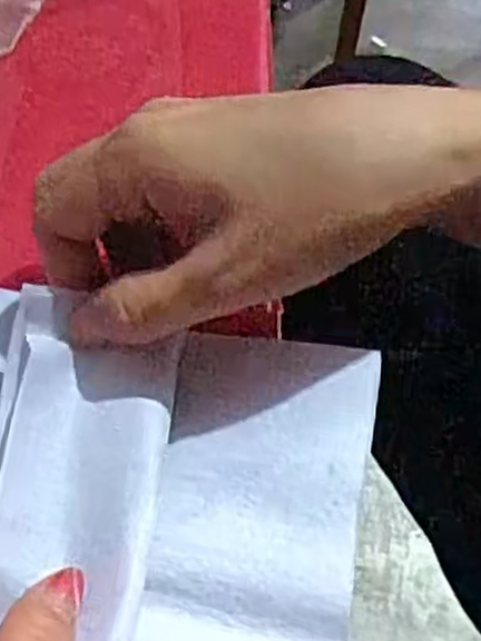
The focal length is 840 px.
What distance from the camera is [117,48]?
0.384 metres

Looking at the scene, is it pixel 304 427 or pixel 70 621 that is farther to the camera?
pixel 304 427

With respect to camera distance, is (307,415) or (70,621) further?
(307,415)

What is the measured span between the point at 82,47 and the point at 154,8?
44 millimetres

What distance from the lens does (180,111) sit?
0.792 ft

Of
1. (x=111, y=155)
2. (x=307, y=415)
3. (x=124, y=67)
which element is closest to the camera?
(x=111, y=155)

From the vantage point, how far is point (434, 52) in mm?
1178

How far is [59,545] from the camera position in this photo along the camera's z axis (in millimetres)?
236

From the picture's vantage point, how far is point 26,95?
0.362m

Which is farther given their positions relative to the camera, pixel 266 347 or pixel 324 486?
pixel 266 347

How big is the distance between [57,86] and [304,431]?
7.96 inches

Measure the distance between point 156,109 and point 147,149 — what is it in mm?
17

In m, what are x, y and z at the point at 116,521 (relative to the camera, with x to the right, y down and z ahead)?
(-0.036, 0.058, 0.243)

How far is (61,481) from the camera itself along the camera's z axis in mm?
244

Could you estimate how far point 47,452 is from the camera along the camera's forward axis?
0.809ft

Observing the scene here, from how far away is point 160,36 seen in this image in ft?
1.291

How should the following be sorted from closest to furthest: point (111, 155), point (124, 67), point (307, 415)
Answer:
point (111, 155)
point (307, 415)
point (124, 67)

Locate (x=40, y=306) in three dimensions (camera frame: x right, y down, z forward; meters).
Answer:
(-0.063, -0.004, 0.261)

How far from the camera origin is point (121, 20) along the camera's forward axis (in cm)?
39.2

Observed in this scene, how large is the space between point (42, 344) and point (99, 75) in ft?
0.546

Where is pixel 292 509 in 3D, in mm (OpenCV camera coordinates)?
(15, 55, 249)

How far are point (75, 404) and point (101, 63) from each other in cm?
19.0
